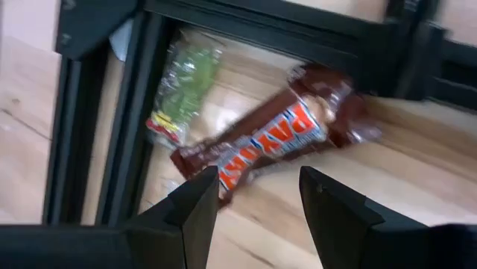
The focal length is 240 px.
Would pushing the brown-and-red bar located at (272, 142) away from the black frame rail located at (82, 128) send it rightward in this image?
Answer: yes
Suppose a straight sweep across the picture passes the brown-and-red bar located at (272, 142) and then the black frame rail located at (82, 128). Does it end on the right or left side?
Answer: left
